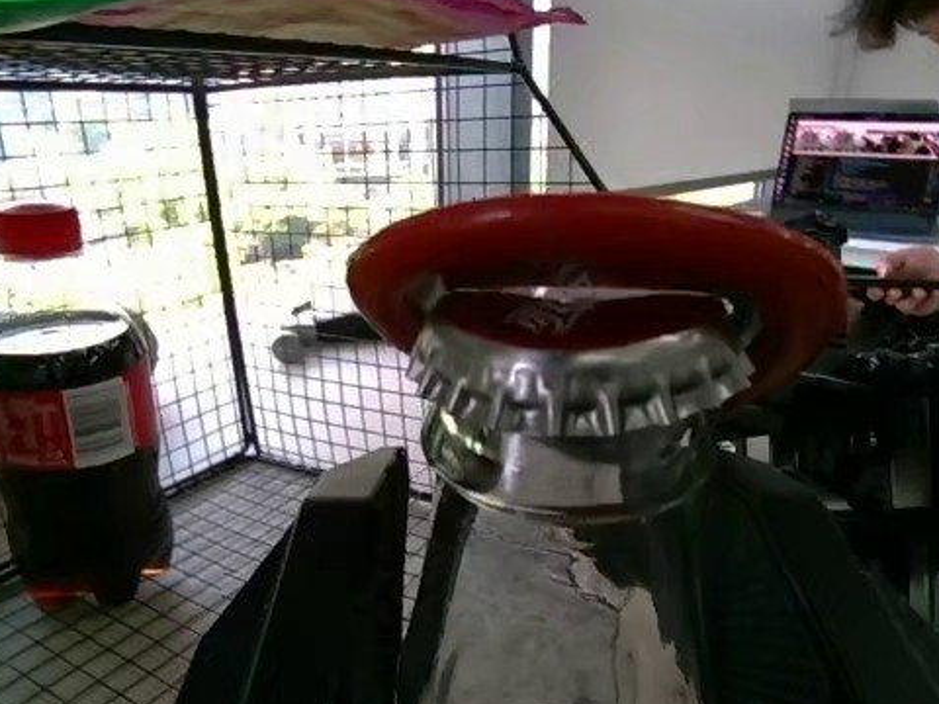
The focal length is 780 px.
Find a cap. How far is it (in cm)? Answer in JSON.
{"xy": [34, 229], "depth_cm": 26.8}
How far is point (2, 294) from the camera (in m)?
0.278
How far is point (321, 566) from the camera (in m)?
0.076
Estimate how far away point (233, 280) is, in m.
0.451
